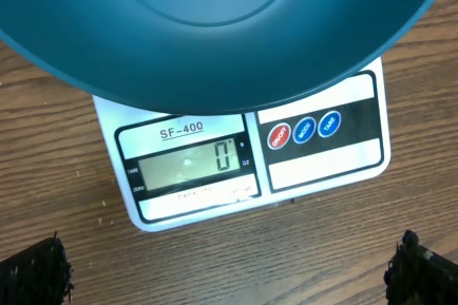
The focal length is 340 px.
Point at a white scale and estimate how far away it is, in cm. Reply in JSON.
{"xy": [206, 167], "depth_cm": 18.7}
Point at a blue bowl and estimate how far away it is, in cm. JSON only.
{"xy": [201, 31], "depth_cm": 17.2}
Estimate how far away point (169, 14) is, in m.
0.171
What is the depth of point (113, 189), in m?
0.201
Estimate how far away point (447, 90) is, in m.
0.212
